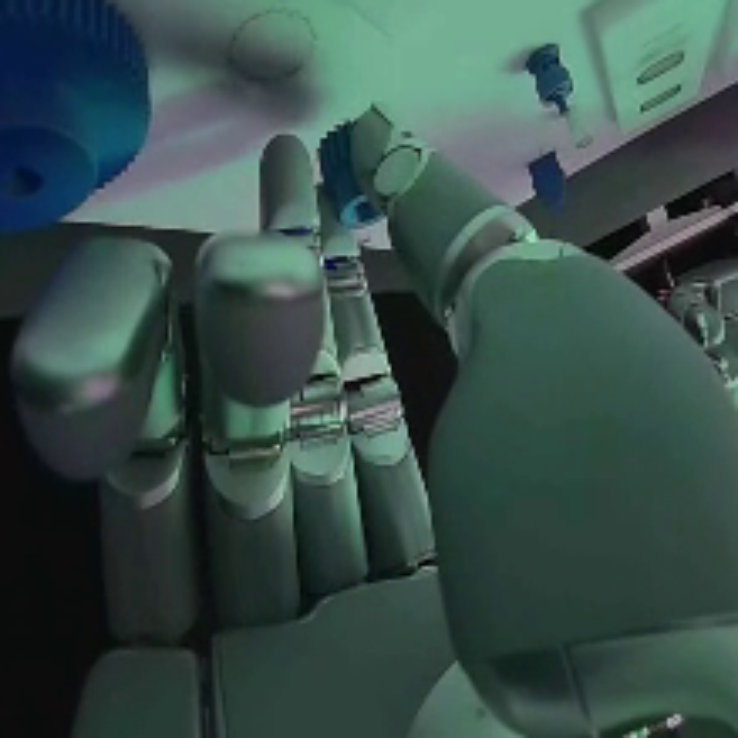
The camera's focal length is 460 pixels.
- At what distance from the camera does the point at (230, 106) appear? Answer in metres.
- The camera is 0.120 metres from the point at (230, 106).
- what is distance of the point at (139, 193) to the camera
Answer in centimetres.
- It's about 14.1 centimetres away.
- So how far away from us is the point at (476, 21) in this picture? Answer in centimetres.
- The depth is 11.7 centimetres.
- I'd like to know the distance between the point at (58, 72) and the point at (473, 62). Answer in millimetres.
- Looks like 123 millimetres.
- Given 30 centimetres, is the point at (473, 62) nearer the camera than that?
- yes
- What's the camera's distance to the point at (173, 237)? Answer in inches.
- I'd estimate 7.1 inches.
